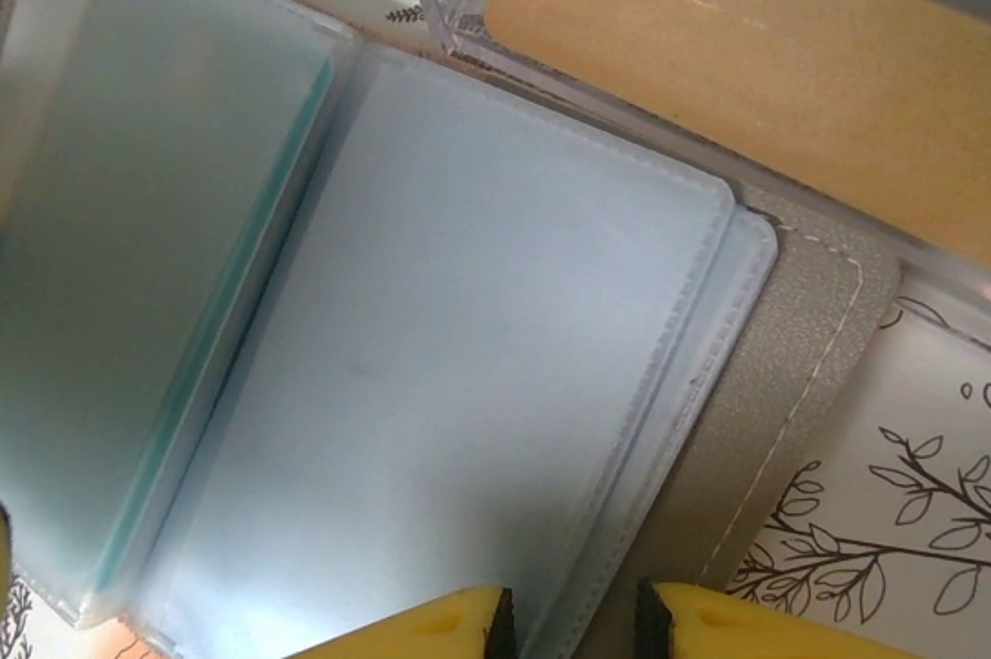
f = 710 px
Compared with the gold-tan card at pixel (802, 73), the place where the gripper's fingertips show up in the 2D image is lower.
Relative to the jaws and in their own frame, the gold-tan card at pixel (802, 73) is 2.4 centimeters to the right, 6.6 centimeters up and 1.2 centimeters forward.
